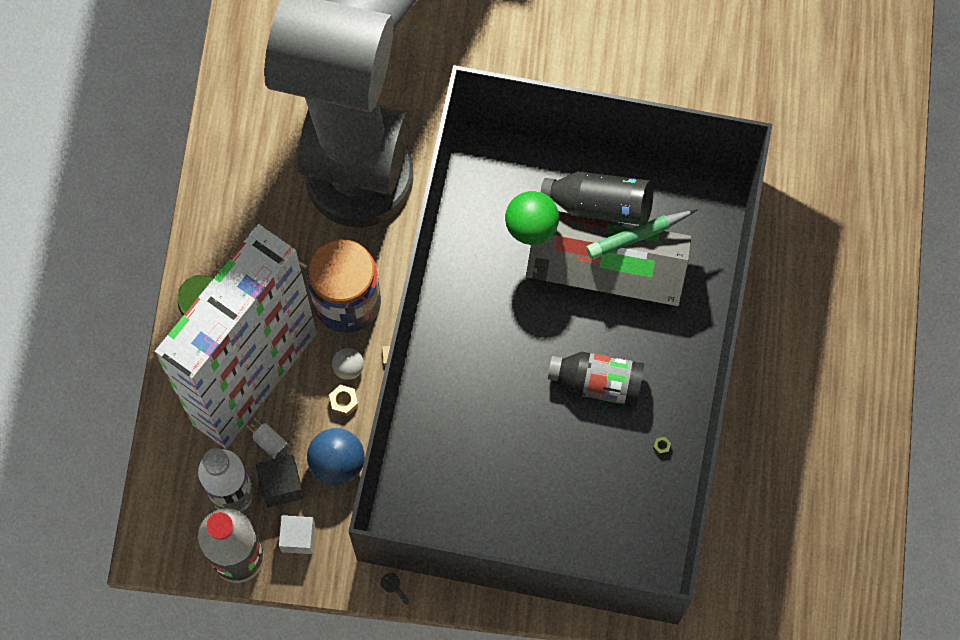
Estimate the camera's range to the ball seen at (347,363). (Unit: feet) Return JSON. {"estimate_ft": 8.2}
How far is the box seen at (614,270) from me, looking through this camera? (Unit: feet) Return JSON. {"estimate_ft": 8.2}
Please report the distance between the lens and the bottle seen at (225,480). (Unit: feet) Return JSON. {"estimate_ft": 7.7}
